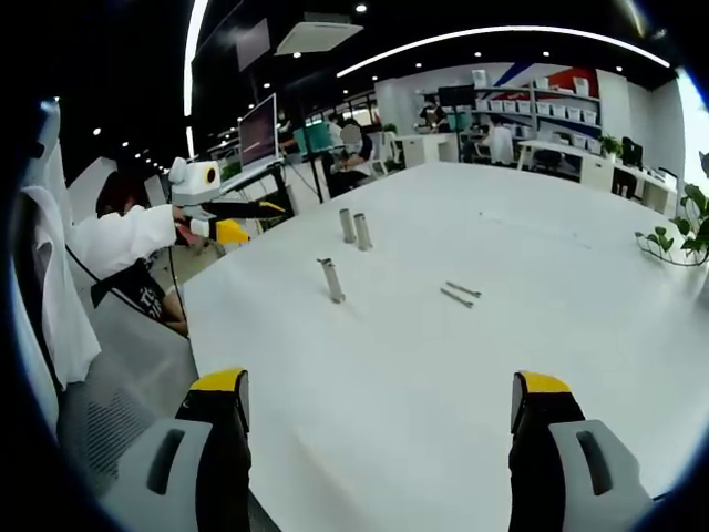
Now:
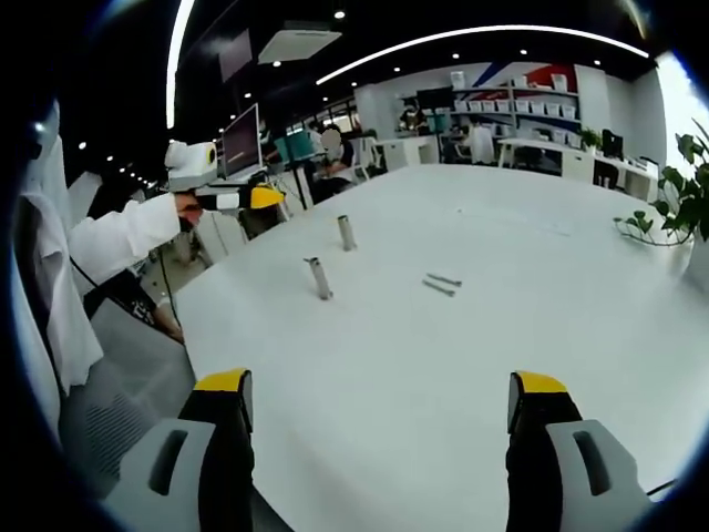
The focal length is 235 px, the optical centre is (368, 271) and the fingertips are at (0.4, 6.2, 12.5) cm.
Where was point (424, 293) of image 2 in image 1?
[440, 302]
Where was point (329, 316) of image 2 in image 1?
[340, 319]
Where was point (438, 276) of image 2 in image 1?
[457, 285]
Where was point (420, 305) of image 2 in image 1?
[435, 314]
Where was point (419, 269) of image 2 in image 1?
[436, 276]
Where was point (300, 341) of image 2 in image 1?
[309, 346]
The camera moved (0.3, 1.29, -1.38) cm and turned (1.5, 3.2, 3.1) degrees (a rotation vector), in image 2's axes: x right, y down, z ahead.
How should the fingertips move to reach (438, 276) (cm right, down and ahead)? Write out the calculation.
In image 1: (457, 285)
Lens distortion: small
Without the rotation = (457, 285) rotated by (-1.5, -3.2, -3.1) degrees = (443, 286)
Parallax in y = 286 - 276 = 10 px
Pixels from centre = 286 - 271 = 15 px
Depth = (focal length × move down - pixels from centre × move ahead) / parallax = (235 × 1.29 - 15 × (-1.38)) / 10 = (303.15 - (-20.7)) / 10 = 323.85 / 10 = 32.4 cm
Right of the camera = (x - centre x) × depth / focal length = (438 - 368) × 32.4 / 235 = 9.7 cm
Down from the camera = (y - centre y) × depth / focal length = (276 - 271) × 32.4 / 235 = 0.7 cm
Offset = (right, down, depth) - fingertips = (9.7, 0.7, 32.4) - (0.4, 6.2, 12.5) = (9.3, -5.5, 19.9) cm
Is that point where the fingertips would close? no
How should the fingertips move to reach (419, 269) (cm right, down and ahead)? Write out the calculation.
In image 1: (436, 276)
Lens distortion: too large to triangulate
Depth by eye ≈ 34.5 cm
Right of the camera = (x - centre x) × depth / focal length = (419 - 368) × 34.5 / 235 = 7.5 cm
Down from the camera = (y - centre y) × depth / focal length = (269 - 271) × 34.5 / 235 = -0.3 cm
Offset = (right, down, depth) - fingertips = (7.5, -0.3, 34.5) - (0.4, 6.2, 12.5) = (7.1, -6.5, 22.0) cm
Is that point where the fingertips would close? no
